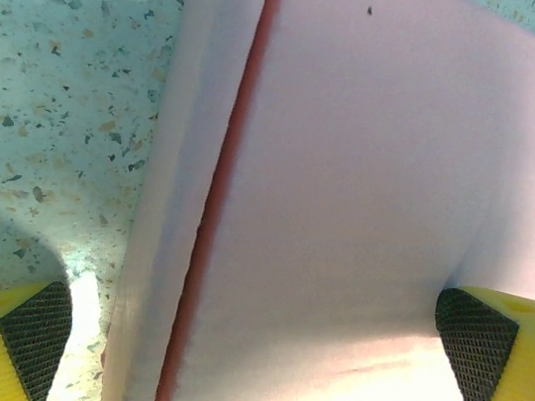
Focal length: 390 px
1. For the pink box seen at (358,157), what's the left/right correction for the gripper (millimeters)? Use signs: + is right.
23
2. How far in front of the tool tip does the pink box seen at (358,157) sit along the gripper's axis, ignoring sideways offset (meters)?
0.012
